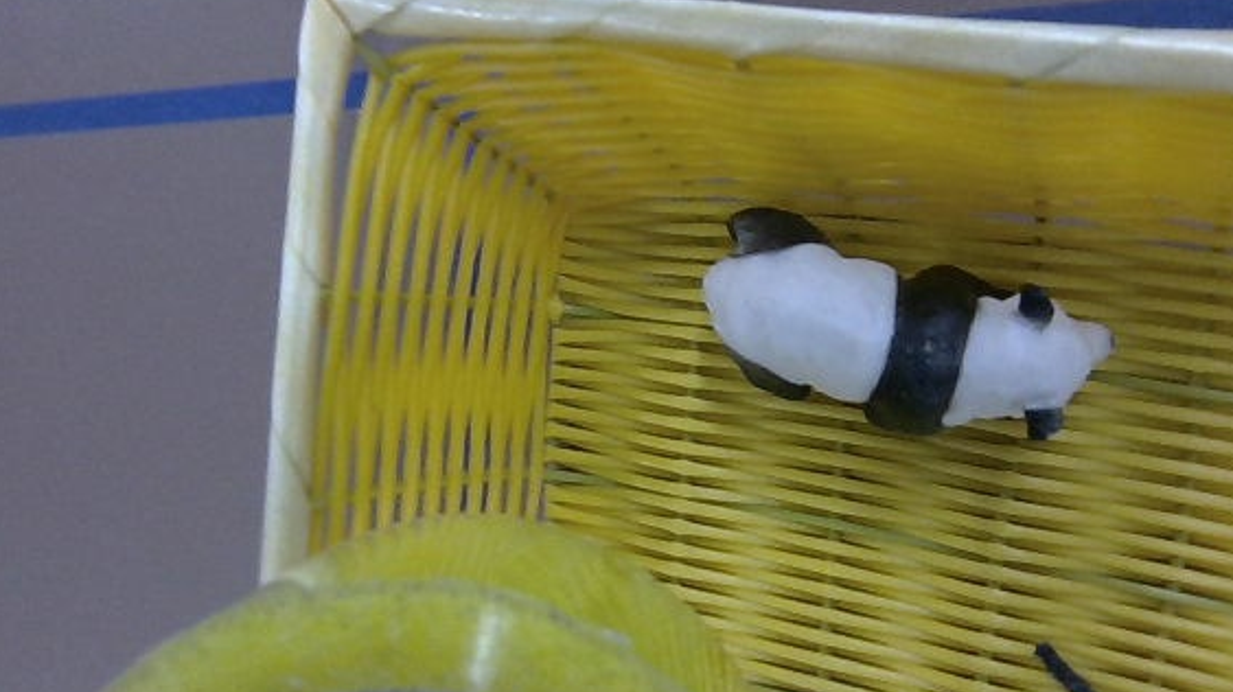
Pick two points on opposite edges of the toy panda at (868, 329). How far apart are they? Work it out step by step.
Physical size ≈ 8.1 cm
Endpoints: (705, 280), (1074, 391)
Size in pixels = √((1074 - 705)² + (391 - 280)²) = 385 px
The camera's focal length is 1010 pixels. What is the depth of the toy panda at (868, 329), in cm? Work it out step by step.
Distance from the camera = focal length × physical size / size in pixels = 1010 × 8.1 / 385 = 21.2 cm
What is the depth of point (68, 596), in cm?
32.6
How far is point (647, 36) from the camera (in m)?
0.195
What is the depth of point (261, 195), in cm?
29.8
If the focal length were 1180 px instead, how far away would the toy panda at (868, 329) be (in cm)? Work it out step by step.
Distance from the camera = focal length × physical size / size in pixels = 1180 × 8.1 / 385 = 24.8 cm
